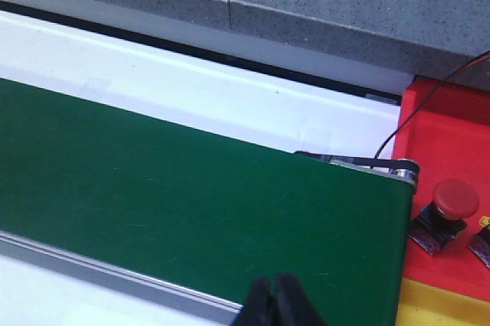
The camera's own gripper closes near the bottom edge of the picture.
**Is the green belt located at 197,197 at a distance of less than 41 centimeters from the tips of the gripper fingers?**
Yes.

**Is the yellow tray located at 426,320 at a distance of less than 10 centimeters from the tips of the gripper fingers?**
No.

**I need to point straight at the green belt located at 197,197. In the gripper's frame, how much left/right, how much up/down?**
Left 6.6 centimeters, down 5.6 centimeters.

